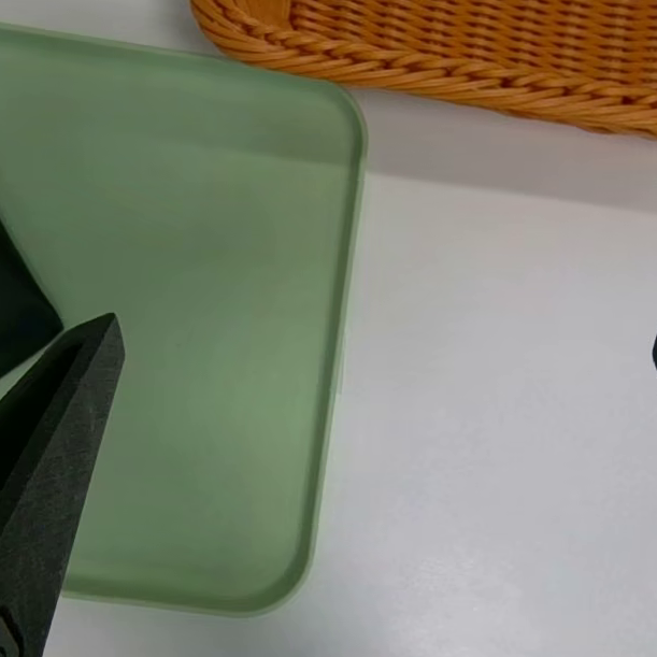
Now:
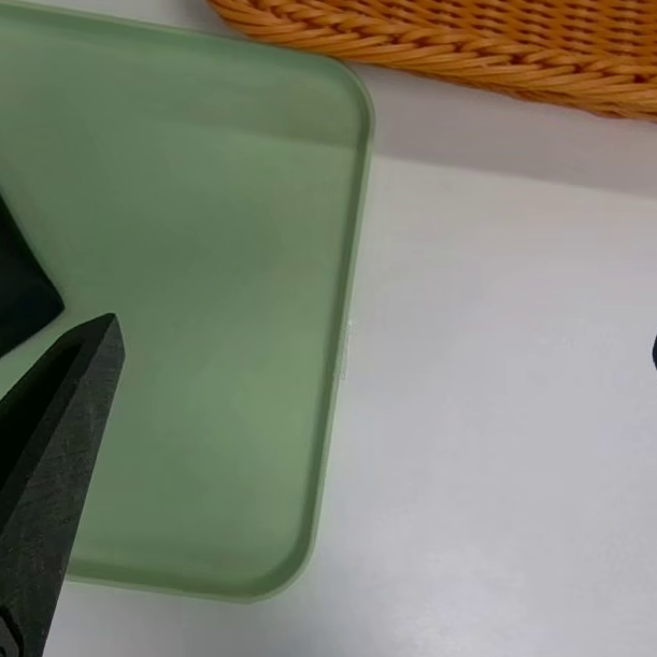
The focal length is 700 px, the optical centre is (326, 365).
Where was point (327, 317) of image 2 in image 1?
[323, 334]
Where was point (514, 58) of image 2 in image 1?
[504, 82]
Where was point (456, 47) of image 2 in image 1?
[447, 72]
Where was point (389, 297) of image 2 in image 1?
[384, 313]
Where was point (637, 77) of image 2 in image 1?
[625, 99]
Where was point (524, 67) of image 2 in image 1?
[514, 90]
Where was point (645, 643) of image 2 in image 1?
[640, 652]
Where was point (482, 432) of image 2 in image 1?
[477, 446]
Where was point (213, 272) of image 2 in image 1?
[209, 290]
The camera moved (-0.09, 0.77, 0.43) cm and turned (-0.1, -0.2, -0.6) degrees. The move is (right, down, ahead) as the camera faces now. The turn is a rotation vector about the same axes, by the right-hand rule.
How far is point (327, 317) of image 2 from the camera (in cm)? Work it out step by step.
In image 1: (323, 334)
Lens distortion: small
With the camera's turn undone = (323, 334) rotated by (0.1, 0.2, 0.6) degrees = (326, 333)
Parallax in y = 333 - 317 = 16 px
Pixels from centre = 333 - 365 = -32 px
Depth = (focal length * move down - pixels from centre * move ahead) / parallax = (700 * 0.77 - (-32) * 0.43) / 16 = (539 - (-13.76)) / 16 = 552.76 / 16 = 34.5 cm
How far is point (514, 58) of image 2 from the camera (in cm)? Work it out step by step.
In image 1: (504, 82)
Lens distortion: small
With the camera's turn undone = (504, 82) rotated by (0.1, 0.2, 0.6) degrees = (510, 82)
Parallax in y = 82 - 58 = 24 px
Pixels from centre = 82 - 365 = -283 px
Depth = (focal length * move down - pixels from centre * move ahead) / parallax = (700 * 0.77 - (-283) * 0.43) / 24 = (539 - (-121.69)) / 24 = 660.69 / 24 = 27.5 cm
